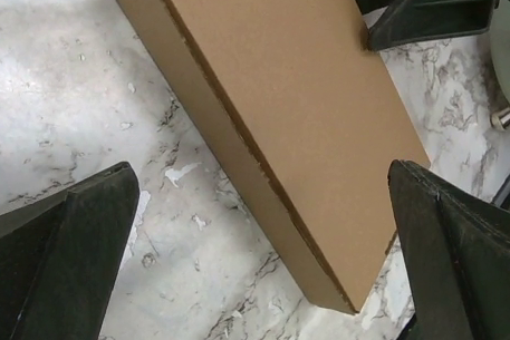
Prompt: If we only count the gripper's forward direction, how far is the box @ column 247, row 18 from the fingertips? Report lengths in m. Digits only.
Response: 0.084

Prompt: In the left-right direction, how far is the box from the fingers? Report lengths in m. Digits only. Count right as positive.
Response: -0.009

